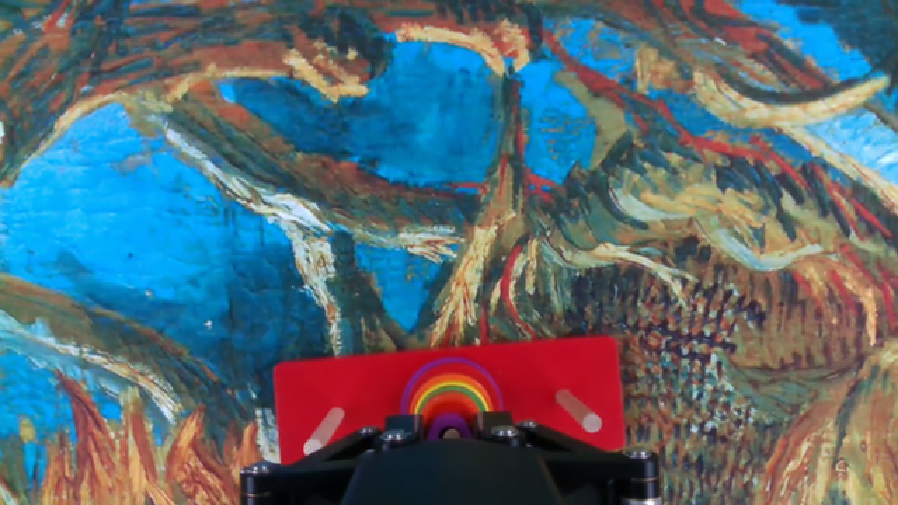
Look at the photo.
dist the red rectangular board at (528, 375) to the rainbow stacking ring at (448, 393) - 5.8 cm
